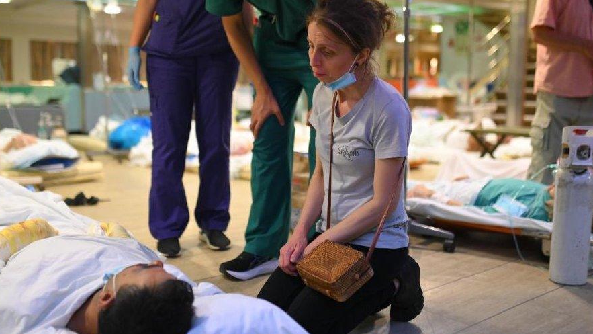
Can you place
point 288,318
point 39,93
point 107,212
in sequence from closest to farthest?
point 288,318 → point 107,212 → point 39,93

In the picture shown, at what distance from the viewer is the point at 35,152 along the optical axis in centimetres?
408

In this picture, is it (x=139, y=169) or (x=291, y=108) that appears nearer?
(x=291, y=108)

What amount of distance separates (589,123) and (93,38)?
7580mm

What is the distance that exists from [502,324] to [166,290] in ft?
3.30

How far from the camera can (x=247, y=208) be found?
11.5ft

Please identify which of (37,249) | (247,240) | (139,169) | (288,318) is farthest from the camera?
(139,169)

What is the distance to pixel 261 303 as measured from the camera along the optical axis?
1.29 metres

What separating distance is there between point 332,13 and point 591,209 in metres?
1.15

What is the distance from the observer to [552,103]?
276cm

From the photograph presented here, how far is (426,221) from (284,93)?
969 mm

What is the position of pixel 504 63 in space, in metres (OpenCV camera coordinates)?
(2.96, -1.47, 9.13)

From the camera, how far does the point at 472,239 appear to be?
277cm

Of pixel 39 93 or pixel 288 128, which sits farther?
pixel 39 93

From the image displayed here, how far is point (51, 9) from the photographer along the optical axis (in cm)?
1003

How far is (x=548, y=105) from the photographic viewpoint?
109 inches

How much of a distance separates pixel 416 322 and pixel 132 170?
3.77m

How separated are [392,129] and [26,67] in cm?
1194

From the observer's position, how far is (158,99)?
2420 mm

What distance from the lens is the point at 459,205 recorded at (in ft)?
9.36

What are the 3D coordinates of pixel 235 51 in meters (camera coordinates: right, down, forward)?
(-0.21, -0.39, 2.16)

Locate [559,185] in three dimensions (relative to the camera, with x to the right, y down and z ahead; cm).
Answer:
(87, 6, 211)

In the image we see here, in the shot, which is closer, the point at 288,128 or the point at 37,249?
the point at 37,249
